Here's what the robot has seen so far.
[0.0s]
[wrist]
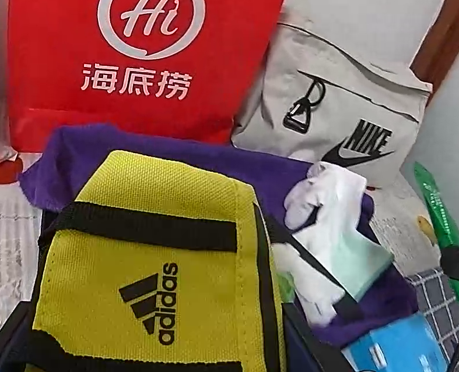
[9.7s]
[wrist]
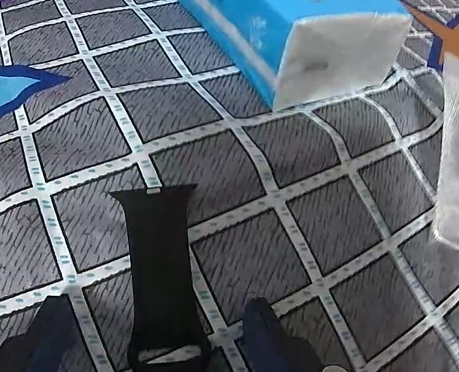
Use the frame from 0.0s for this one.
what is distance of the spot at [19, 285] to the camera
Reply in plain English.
About 218 millimetres from the camera.
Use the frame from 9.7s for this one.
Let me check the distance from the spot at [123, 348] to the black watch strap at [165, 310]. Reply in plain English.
It's about 20 millimetres.
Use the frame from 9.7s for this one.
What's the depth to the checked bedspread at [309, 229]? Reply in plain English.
I'd say 143 millimetres.
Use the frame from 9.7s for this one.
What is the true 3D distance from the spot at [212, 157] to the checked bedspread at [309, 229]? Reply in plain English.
approx 49 millimetres
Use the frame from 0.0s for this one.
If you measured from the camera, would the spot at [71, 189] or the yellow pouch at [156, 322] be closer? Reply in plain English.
Looks like the yellow pouch at [156, 322].
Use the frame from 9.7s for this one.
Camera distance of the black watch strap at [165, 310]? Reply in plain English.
Around 116 millimetres.
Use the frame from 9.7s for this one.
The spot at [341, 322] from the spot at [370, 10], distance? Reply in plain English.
Best guess: 133 millimetres.
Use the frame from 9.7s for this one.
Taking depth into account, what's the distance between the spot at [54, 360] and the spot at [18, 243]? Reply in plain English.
The distance is about 53 millimetres.
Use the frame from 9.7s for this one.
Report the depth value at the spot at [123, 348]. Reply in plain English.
Around 107 millimetres.
